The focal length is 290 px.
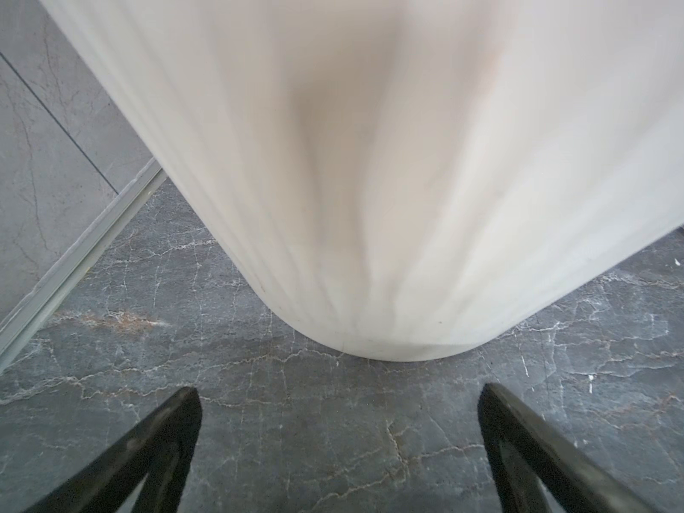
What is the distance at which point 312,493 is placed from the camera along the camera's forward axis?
0.123 m

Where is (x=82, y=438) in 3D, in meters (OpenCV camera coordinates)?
(-0.119, 0.078, 0.135)

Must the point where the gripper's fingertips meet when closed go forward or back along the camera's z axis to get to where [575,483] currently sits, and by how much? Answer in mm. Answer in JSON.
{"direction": "back", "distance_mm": 38}

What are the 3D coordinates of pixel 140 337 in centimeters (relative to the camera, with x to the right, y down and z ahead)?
(-11.1, 4.1, 15.8)

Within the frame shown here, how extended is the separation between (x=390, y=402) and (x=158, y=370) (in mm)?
118

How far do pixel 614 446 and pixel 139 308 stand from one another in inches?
9.68

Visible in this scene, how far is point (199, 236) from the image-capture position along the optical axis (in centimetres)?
19.3

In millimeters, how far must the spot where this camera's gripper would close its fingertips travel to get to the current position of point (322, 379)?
51

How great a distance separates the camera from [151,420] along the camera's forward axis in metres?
0.076

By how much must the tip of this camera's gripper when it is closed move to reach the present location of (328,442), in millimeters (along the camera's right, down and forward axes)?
(-5, 31, 36)

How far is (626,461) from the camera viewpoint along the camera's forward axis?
0.128 meters

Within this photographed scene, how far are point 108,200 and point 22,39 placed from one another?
120 mm

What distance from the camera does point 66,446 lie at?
0.133 metres

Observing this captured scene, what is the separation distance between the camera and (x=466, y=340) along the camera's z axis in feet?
0.424

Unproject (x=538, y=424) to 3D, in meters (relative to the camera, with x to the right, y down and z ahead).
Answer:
(0.051, 0.041, 0.077)

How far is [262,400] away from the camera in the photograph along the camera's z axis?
0.141 meters

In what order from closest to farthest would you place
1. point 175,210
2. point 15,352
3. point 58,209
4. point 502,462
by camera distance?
point 502,462, point 15,352, point 175,210, point 58,209

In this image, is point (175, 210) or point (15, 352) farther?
point (175, 210)

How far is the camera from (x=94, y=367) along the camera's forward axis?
0.151 m

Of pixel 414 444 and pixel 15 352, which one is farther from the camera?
pixel 15 352

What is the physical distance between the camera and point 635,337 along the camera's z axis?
15.5 centimetres

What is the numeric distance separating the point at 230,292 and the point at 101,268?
87mm

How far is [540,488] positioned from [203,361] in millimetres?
144

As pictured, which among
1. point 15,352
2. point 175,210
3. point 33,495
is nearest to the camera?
point 33,495

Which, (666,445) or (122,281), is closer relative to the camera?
(666,445)

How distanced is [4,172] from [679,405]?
1.363ft

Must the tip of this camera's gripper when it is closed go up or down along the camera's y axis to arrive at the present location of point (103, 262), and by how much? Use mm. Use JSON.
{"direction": "up", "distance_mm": 43}
